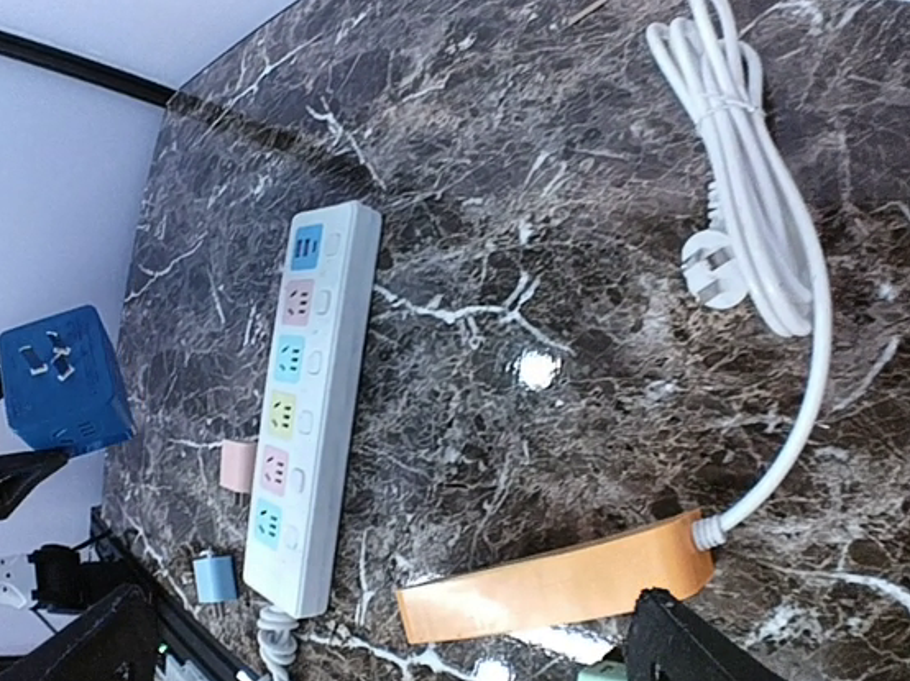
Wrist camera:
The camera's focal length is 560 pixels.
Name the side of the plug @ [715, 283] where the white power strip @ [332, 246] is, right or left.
left
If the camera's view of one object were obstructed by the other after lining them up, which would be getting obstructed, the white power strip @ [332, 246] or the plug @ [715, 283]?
the white power strip
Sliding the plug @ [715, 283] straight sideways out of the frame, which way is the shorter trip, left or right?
right
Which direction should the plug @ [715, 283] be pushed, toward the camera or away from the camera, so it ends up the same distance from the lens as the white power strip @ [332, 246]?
away from the camera
